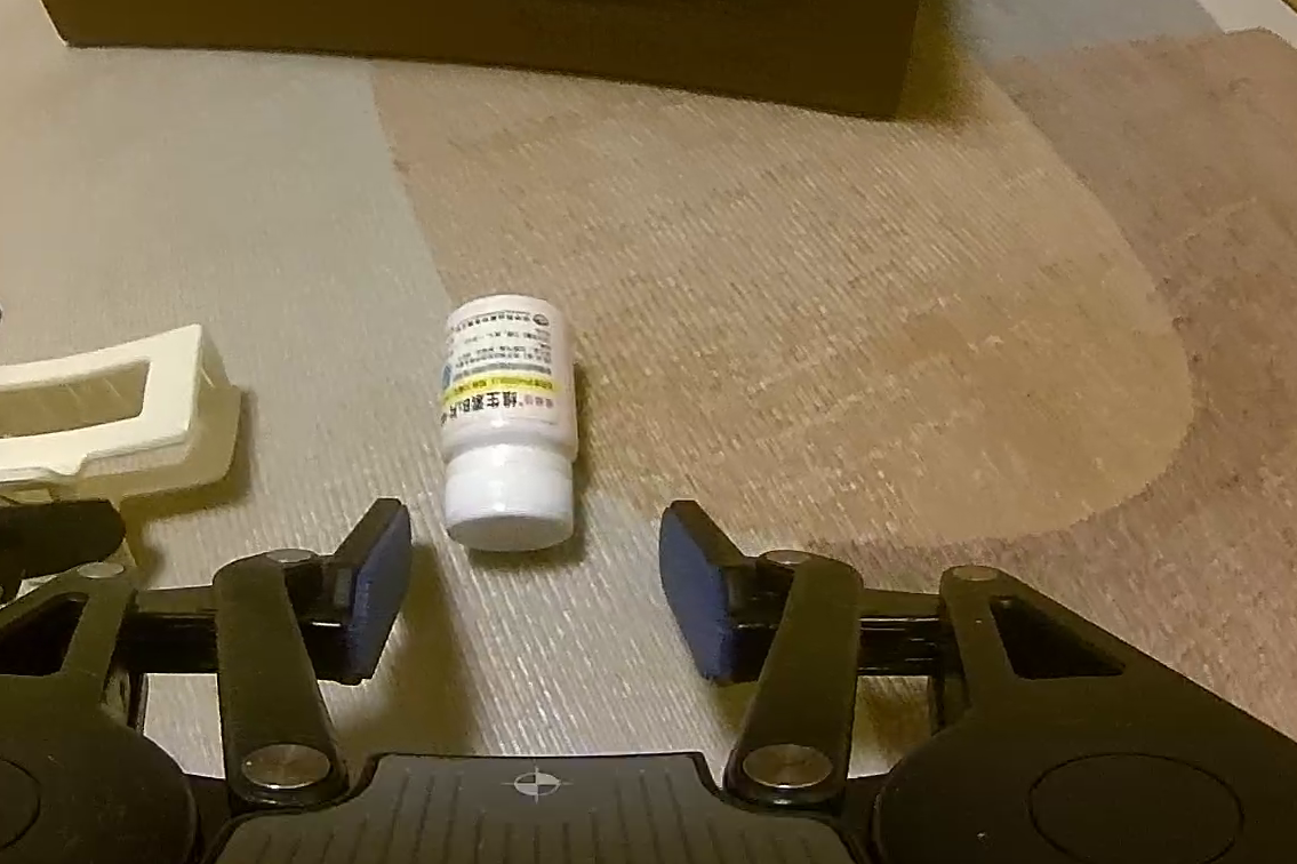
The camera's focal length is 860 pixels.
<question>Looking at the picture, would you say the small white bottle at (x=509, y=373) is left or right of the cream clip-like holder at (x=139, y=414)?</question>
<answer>Right</answer>
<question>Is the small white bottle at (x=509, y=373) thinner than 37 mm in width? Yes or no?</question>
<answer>Yes</answer>
